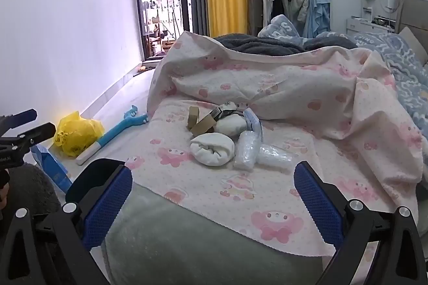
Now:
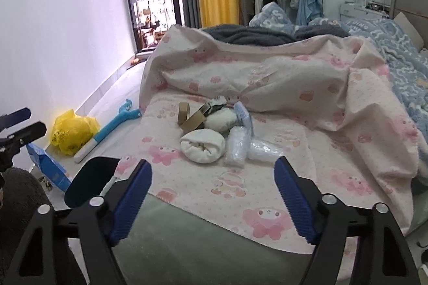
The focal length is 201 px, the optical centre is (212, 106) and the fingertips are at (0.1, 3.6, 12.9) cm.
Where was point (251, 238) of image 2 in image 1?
[259, 241]
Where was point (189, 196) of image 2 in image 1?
[197, 197]
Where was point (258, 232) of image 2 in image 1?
[266, 235]
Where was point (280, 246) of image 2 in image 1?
[288, 249]
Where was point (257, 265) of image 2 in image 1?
[263, 268]
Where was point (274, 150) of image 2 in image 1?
[284, 155]
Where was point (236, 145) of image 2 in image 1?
[246, 149]
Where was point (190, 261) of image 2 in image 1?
[194, 263]
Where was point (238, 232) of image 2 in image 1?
[246, 234]
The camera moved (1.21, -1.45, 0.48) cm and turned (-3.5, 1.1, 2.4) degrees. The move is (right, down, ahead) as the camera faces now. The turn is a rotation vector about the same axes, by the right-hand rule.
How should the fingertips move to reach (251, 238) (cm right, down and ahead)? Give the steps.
In image 1: (259, 241)
Lens distortion: significant, but it mostly cancels in the depth
Without the rotation = (259, 241) rotated by (3.5, -1.1, -2.4) degrees = (258, 221)
Disparity in y = 221 - 238 = -17 px
Pixels from centre = 221 - 106 = 115 px
Depth = (focal length × move down - pixels from centre × move ahead) / disparity = (201 × (-1.45) - 115 × 0.48) / (-17) = (-291.45 - 55.2) / (-17) = -346.65 / (-17) = 20.4 cm
Right of the camera ≈ 4.9 cm
Down from the camera ≈ 16.2 cm
From the fingertips = (right, down, depth) - fingertips = (4.9, 16.2, 20.4) - (0.1, 3.6, 12.9) = (4.8, 12.6, 7.5) cm
Would closing now pinch that exact spot? no
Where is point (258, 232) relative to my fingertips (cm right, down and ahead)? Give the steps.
In image 1: (266, 235)
Lens distortion: significant, but it mostly cancels in the depth
Without the rotation = (266, 235) rotated by (3.5, -1.1, -2.4) degrees = (265, 216)
Disparity in y = 216 - 232 = -16 px
Pixels from centre = 216 - 106 = 110 px
Depth = (focal length × move down - pixels from centre × move ahead) / disparity = (201 × (-1.45) - 110 × 0.48) / (-16) = (-291.45 - 52.8) / (-16) = -344.25 / (-16) = 21.5 cm
Right of the camera ≈ 6.0 cm
Down from the camera ≈ 16.1 cm
From the fingertips = (right, down, depth) - fingertips = (6.0, 16.1, 21.5) - (0.1, 3.6, 12.9) = (5.9, 12.5, 8.6) cm
Would closing now pinch that exact spot? no
